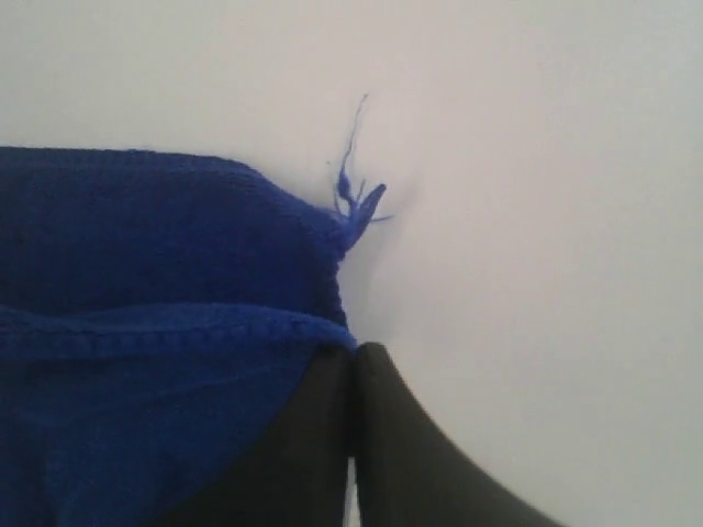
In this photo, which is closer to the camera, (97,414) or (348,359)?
(348,359)

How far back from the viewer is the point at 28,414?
6.47 inches

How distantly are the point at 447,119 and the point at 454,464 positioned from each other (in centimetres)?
11.8

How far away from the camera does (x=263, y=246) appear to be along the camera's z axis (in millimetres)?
166

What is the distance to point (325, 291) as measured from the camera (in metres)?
0.163

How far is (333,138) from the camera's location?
17.3cm

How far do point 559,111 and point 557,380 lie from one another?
0.078 m

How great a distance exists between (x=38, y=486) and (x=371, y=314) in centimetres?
11.3

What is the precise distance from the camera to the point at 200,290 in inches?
6.55

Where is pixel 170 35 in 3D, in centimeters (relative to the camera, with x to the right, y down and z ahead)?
(-6.1, -7.0, 18.6)

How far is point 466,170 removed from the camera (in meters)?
0.165

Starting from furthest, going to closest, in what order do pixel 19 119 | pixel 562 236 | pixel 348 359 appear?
pixel 19 119, pixel 562 236, pixel 348 359

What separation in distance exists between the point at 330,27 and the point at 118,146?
0.269ft

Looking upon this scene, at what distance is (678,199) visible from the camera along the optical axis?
0.154 metres

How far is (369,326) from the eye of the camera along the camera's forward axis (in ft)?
0.541

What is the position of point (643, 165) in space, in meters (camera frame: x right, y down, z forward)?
(0.084, -0.022, 0.156)

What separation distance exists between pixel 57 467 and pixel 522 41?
0.626 ft

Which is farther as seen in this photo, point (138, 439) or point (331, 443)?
point (138, 439)

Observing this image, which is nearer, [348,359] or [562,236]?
[348,359]

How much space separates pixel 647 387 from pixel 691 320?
22mm

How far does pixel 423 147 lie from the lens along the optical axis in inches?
6.61

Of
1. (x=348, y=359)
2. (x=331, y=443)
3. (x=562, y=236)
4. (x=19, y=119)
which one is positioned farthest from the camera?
(x=19, y=119)

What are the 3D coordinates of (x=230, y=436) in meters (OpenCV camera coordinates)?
(-0.035, 0.057, 0.159)
